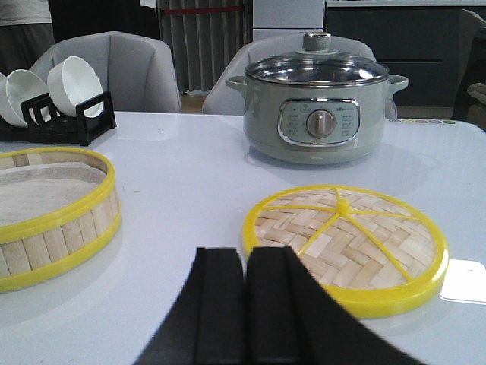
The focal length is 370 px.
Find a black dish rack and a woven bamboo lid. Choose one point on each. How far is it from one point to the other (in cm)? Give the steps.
Black dish rack: pixel (80, 129), depth ≈ 70.4 cm
Woven bamboo lid: pixel (373, 251), depth ≈ 36.6 cm
Gap in the image plane ≈ 45.8 cm
Depth gap = 70.4 - 36.6 = 33.8 cm
Straight-line distance = sqrt(gap in the image plane^2 + depth gap^2) = sqrt(45.8^2 + 33.8^2) = 56.9 cm
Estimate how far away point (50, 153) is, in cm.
52.7
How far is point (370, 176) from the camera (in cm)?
58.8
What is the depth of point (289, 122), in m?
0.56
